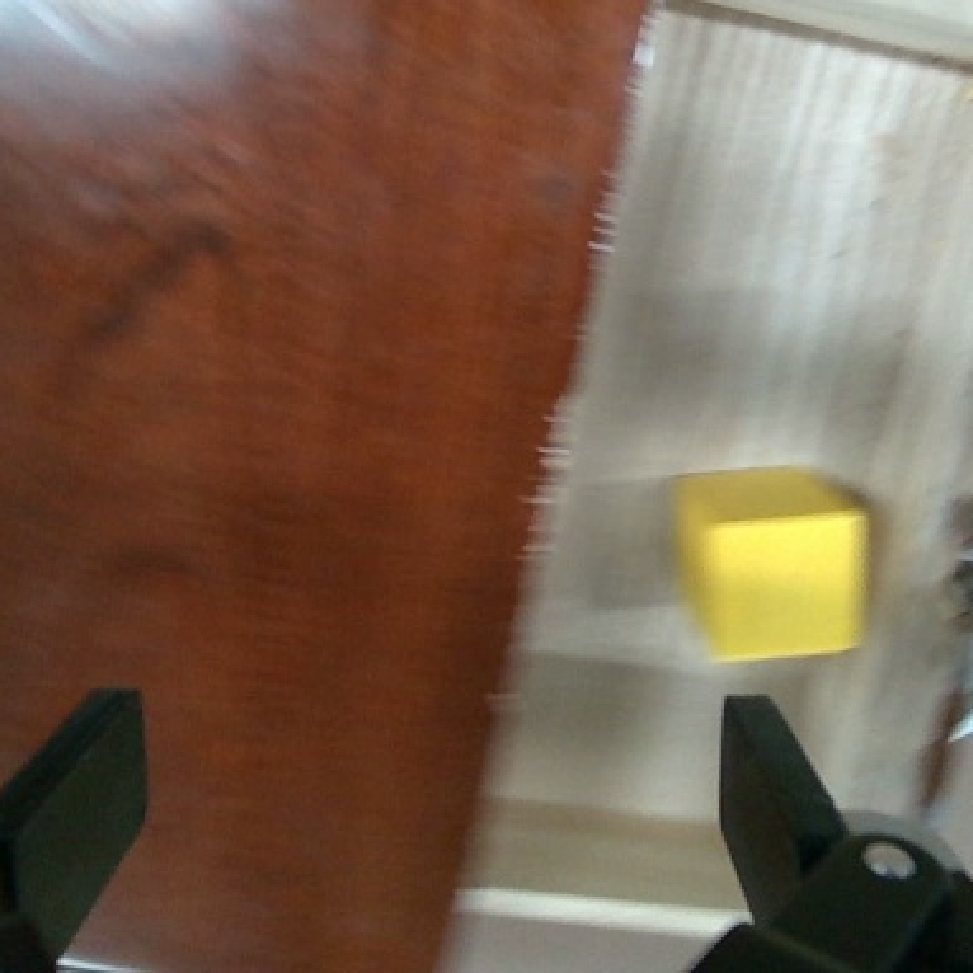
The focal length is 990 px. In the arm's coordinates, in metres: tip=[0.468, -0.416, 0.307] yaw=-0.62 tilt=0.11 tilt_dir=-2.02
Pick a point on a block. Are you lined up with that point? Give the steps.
Block: at (771, 539)
Spot straight below the gripper: (447, 533)
Error right in the picture ~ 0.101 m
Error up in the picture ~ -0.020 m
Picture right, in the arm's axes = (cos(yaw), sin(yaw)) = (cos(-0.62), sin(-0.62)) = (0.814, -0.581)
Picture up, in the arm's axes = (-sin(yaw), cos(yaw)) = (0.581, 0.814)
Move = error right * picture right + error up * picture up = 0.101 * (0.814, -0.581) + (-0.020) * (0.581, 0.814) = (0.071, -0.075) m
Goal = tip + move = (0.468, -0.416) + (0.071, -0.075) = (0.539, -0.491) m
Length of the move = sqrt(0.071**2 + (-0.075)**2) = 0.103 m
Lined up (within 0.02 m)? 0.103 >= 0.02, so no
